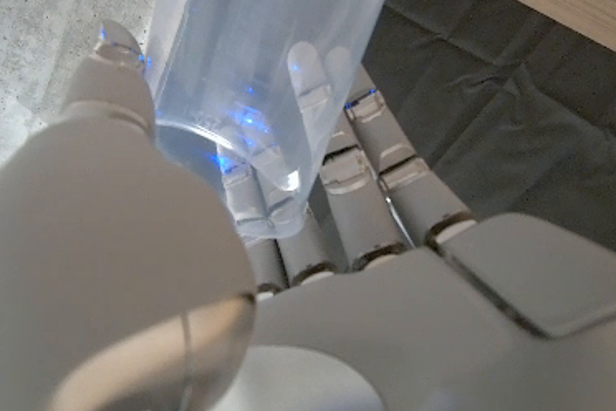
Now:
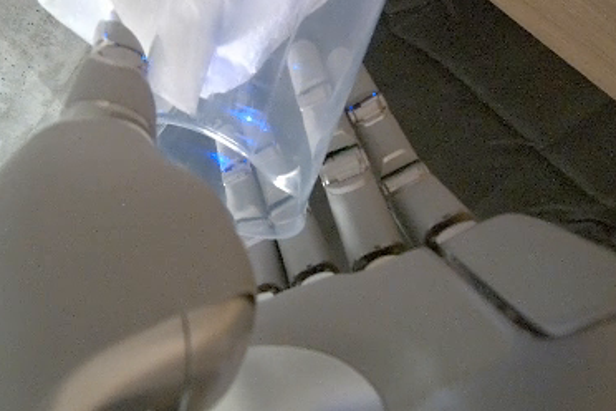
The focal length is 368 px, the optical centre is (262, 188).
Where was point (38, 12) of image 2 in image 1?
[5, 39]
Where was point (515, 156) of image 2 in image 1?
[430, 48]
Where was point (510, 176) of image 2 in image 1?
[429, 65]
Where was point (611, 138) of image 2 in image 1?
[491, 14]
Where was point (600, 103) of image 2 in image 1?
out of view
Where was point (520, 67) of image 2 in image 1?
out of view
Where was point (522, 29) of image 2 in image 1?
out of view
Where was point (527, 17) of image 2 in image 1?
out of view
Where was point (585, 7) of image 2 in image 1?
out of view
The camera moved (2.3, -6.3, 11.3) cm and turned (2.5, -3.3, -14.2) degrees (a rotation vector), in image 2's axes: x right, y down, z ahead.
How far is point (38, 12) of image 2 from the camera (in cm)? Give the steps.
In image 1: (5, 39)
Lens distortion: small, but non-square pixels can throw off triangulation
Depth ~ 79.1 cm
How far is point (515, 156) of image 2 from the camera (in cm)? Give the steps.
In image 1: (430, 48)
Lens distortion: small, but non-square pixels can throw off triangulation
Depth ~ 43.7 cm
